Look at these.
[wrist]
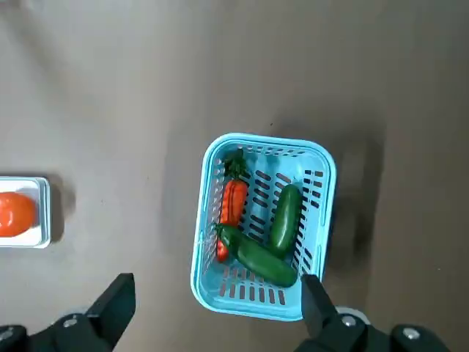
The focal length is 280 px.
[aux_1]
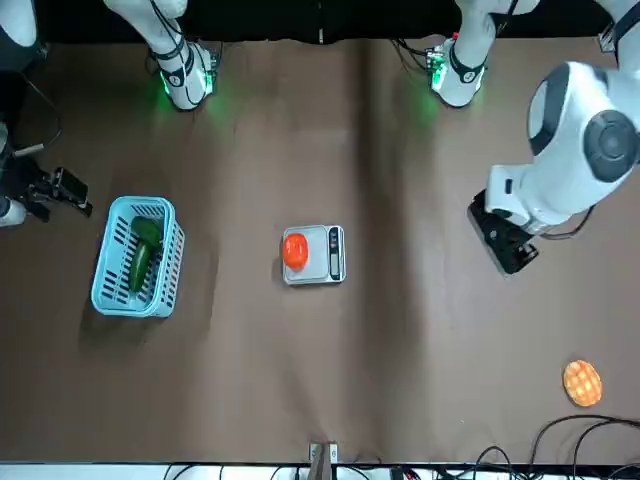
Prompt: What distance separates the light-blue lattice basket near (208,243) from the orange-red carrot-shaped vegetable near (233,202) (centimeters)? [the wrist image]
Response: 9.3

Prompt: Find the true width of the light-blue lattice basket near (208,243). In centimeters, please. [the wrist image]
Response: 20.0

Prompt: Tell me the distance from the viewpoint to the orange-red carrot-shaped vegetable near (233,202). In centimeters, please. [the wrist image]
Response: 54.0

